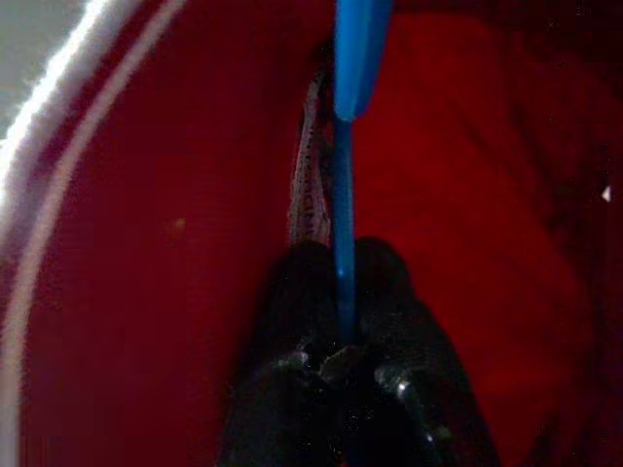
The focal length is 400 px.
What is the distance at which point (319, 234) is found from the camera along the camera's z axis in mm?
102

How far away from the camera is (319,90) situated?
0.103m

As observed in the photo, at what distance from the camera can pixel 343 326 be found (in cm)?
6.9

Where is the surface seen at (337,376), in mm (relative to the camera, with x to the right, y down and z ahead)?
(4, 22, 59)

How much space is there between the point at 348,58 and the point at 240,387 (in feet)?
0.169

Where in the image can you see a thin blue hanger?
[349, 58]

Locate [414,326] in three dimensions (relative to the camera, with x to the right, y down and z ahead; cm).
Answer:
(1.6, 1.6, 6.3)

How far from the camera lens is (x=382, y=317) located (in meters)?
0.066

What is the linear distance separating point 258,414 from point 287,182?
55 mm

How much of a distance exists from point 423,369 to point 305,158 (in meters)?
0.062

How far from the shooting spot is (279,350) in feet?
0.198

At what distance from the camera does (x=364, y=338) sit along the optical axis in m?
0.066

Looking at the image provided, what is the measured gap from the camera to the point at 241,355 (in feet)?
0.234

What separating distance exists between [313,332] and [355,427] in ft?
0.052

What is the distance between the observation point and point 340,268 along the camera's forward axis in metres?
0.072
